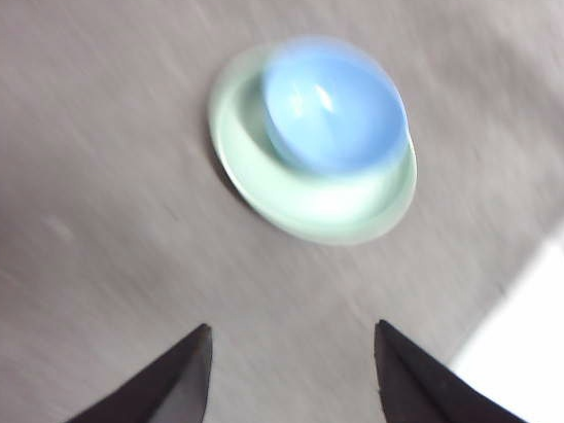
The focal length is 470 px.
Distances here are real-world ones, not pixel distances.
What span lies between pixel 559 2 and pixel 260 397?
0.745 meters

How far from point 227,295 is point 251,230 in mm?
61

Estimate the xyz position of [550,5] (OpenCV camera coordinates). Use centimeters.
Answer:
(40.7, -31.3, 70.9)

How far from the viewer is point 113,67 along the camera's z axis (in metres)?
0.414

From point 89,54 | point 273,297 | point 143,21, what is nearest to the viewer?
point 273,297

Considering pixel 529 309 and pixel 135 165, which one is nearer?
pixel 135 165

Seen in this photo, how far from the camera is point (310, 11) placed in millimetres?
525

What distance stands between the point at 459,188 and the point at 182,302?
317mm

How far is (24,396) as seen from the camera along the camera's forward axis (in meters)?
0.297

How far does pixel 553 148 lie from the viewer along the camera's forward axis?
578mm

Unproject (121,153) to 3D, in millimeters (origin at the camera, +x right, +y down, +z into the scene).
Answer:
(-129, -47, 385)

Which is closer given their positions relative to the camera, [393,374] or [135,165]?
[393,374]

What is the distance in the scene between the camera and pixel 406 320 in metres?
0.413

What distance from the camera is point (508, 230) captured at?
19.62 inches

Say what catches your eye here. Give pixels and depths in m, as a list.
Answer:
- bowl [335,107]: 0.467 m

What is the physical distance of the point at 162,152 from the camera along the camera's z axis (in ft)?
1.303

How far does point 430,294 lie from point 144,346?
258mm

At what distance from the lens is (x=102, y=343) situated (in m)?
0.324
